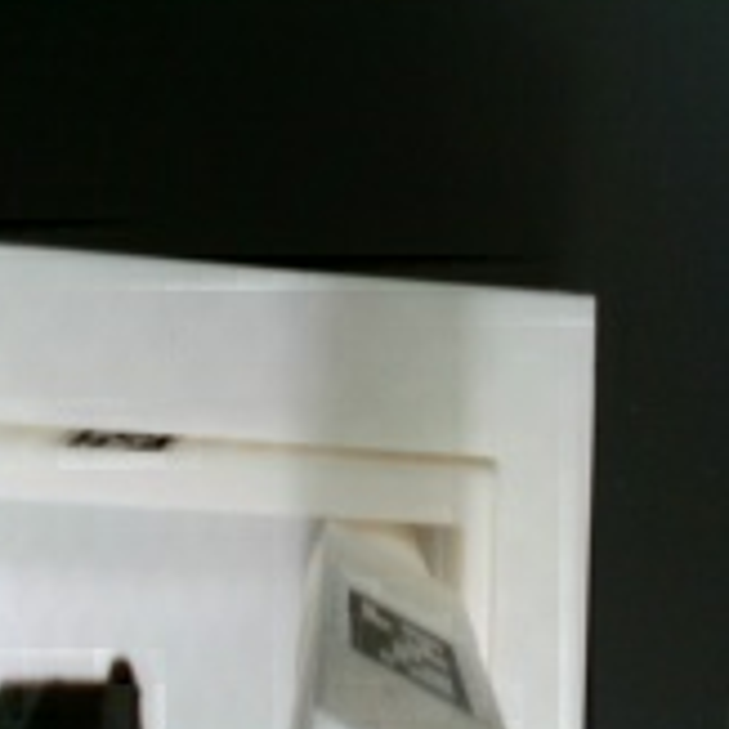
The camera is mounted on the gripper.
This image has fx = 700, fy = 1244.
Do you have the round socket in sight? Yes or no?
no

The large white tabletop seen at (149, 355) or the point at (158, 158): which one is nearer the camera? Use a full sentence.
Between the large white tabletop seen at (149, 355) and the point at (158, 158), the lens is nearest to the large white tabletop seen at (149, 355).

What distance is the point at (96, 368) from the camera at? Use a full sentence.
The point at (96, 368) appears at a camera distance of 146 millimeters.

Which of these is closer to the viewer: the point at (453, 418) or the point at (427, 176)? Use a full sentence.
Comparing how far the point at (453, 418) and the point at (427, 176) are from the camera, the nearer is the point at (453, 418).

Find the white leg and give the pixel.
(400, 650)

